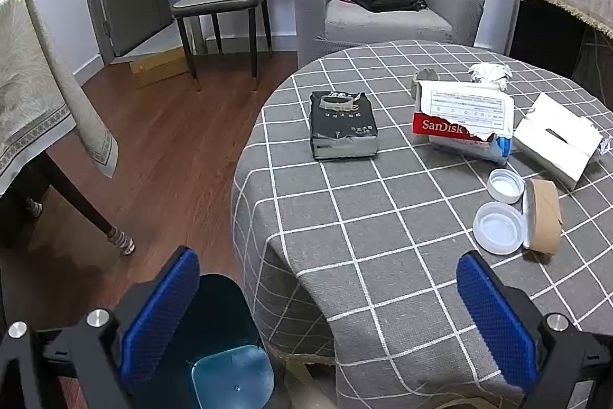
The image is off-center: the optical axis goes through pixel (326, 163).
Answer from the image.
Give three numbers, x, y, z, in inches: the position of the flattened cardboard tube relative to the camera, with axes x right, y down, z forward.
(5.8, 1.4, 7.1)

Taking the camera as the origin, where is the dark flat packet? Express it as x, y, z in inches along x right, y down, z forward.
(0.5, -1.1, 10.3)

